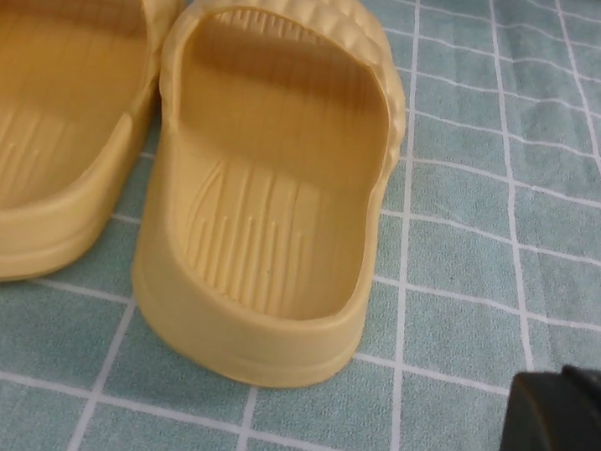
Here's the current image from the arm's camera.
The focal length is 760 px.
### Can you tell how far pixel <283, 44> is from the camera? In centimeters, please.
37.0 cm from the camera.

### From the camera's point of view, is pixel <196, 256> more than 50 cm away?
no

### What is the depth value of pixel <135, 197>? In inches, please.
The depth is 11.7 in.

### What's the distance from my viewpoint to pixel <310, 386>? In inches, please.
That's 9.8 in.

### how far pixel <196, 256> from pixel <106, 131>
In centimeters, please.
Looks like 7.2 cm.

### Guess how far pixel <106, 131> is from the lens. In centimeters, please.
Approximately 29.5 cm.

